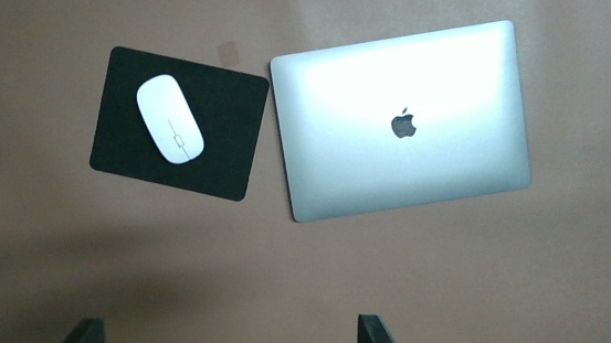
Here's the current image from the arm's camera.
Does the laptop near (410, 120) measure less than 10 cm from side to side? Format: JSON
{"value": false}
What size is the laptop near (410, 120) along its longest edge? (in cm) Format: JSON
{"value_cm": 30.2}
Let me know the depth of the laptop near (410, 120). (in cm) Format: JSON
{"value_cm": 53.3}
